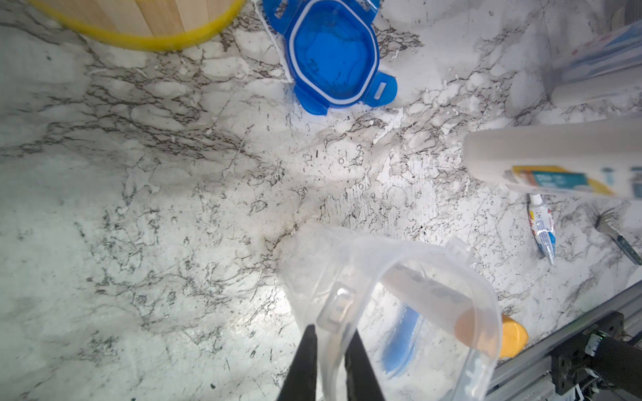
Please tell me the depth of the spot at pixel (163, 4) as seen from the camera.
12.8 cm
Along the camera's viewing axis, how much farther is the spot at pixel (542, 50) than the spot at pixel (108, 100)?
14.9 cm
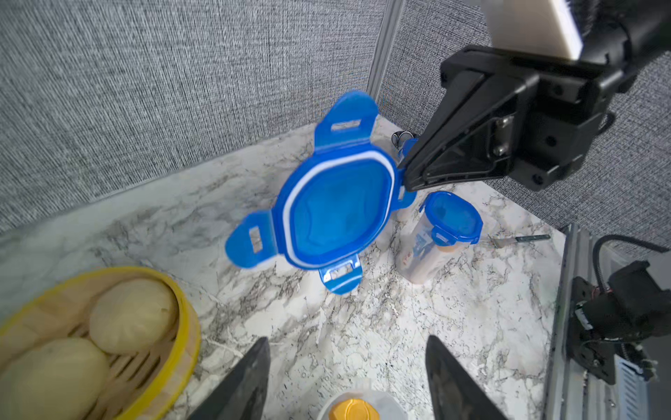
Please tell me the depth of the spot at pixel (135, 207) as seen from the camera.
37.5 cm
Along the camera's viewing axis, how much farther is the spot at pixel (337, 32) than the spot at pixel (84, 303)?
36.0 cm
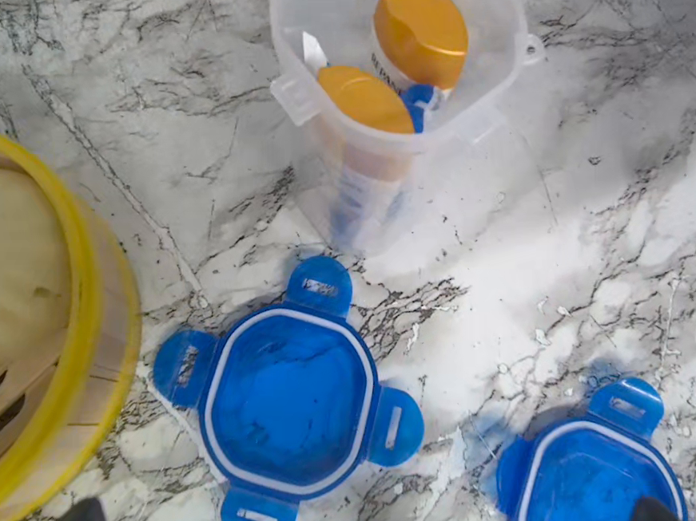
Please tell me the depth of the spot at pixel (175, 500) as seen from the camera.
24.6 cm
